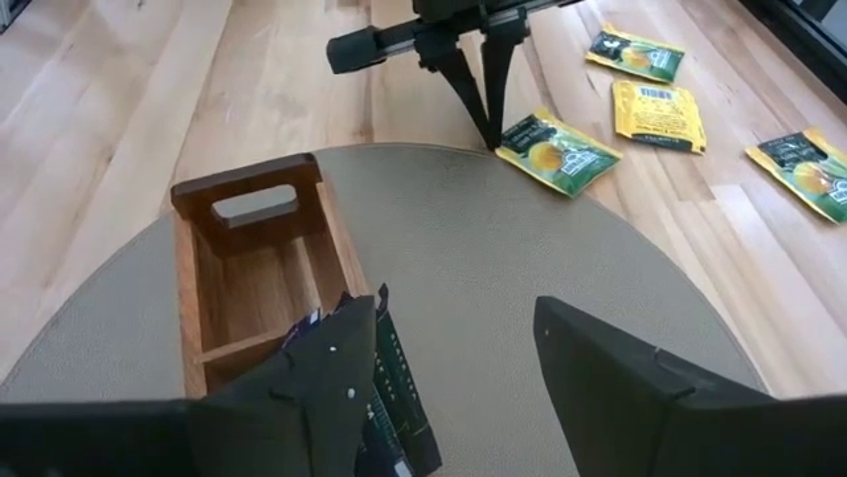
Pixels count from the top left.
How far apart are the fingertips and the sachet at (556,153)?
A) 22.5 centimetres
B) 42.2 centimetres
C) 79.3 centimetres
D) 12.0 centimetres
A
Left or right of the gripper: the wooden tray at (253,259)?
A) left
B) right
A
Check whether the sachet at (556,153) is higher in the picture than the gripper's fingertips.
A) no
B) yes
B
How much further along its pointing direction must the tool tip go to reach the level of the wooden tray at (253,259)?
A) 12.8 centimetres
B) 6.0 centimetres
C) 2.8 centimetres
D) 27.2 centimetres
A
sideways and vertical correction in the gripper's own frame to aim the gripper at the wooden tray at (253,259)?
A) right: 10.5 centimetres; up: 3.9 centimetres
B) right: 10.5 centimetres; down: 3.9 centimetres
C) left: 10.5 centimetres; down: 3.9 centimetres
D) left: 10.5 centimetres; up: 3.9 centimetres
C
